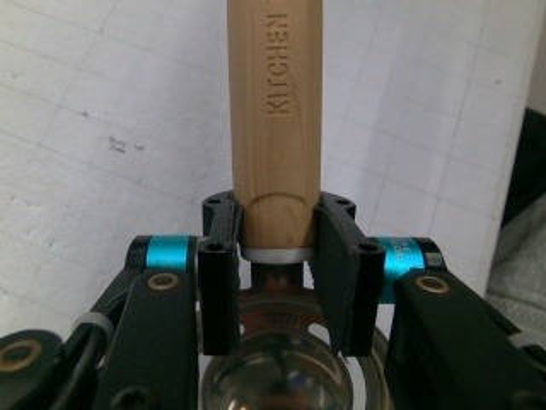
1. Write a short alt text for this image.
A black gripper with teal accents holds a kitchen tool with a wooden handle above a white surface marked with grid lines.
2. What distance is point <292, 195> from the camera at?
8.6 centimetres
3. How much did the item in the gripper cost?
Can't tell from the photo.
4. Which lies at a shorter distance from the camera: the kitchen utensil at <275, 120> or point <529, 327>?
the kitchen utensil at <275, 120>
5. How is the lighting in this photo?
The lighting is fairly dim and soft, with faint shadows on the pale surface.
